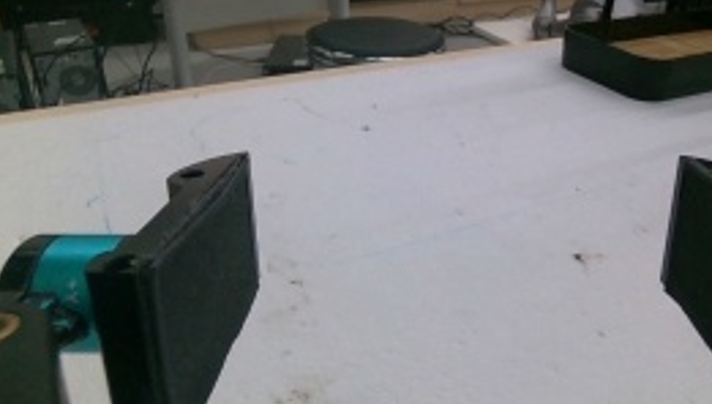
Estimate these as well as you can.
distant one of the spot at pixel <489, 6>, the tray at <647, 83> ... spot at pixel <489, 6>
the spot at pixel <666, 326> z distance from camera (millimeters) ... 206
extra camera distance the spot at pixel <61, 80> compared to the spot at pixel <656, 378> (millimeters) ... 1338
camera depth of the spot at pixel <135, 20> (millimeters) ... 2353
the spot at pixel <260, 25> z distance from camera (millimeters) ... 2503
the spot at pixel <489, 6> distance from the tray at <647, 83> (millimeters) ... 2556
